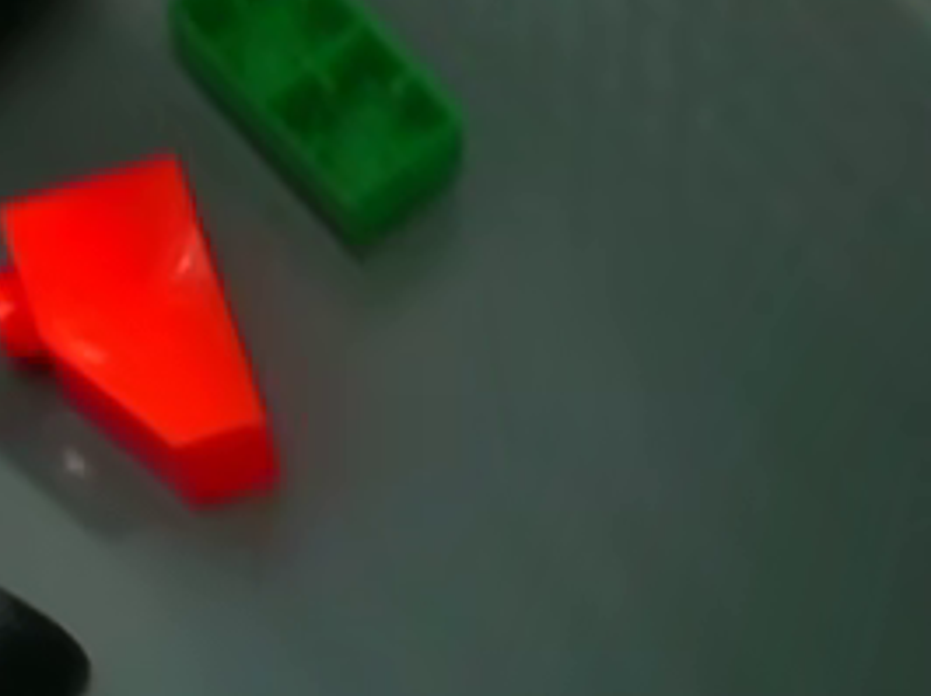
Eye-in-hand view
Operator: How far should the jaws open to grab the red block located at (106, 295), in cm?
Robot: 1.8 centimetres
